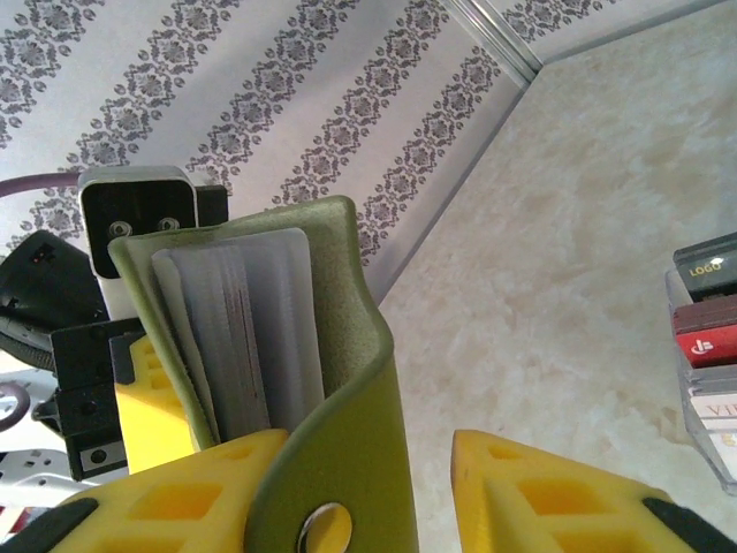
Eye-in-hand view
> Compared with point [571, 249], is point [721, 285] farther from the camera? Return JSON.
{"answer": false}
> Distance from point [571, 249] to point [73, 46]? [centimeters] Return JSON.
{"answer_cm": 70.0}
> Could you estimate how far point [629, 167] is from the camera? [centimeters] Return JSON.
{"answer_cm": 46.0}
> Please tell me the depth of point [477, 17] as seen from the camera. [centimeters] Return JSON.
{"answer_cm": 76.2}
